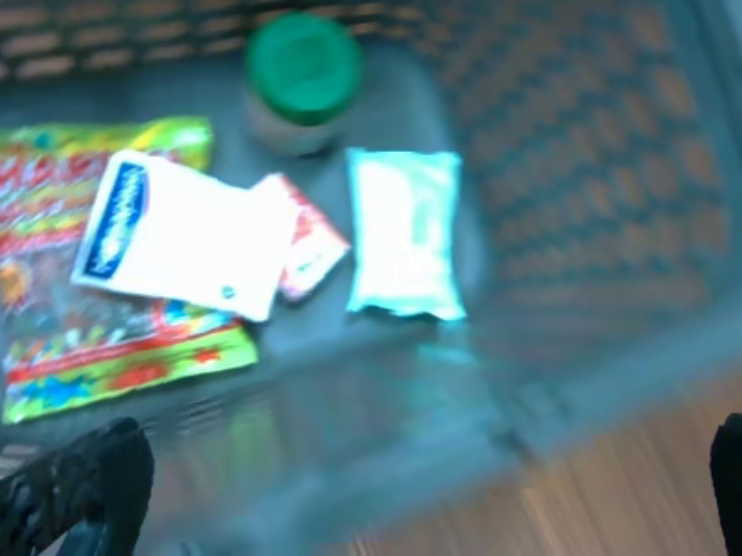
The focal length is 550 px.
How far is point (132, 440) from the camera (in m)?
0.09
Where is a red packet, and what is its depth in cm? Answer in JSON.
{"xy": [319, 245], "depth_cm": 37.4}
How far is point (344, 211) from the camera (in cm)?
40.9
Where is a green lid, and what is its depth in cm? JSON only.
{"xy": [304, 59], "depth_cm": 33.3}
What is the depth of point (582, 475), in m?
0.48
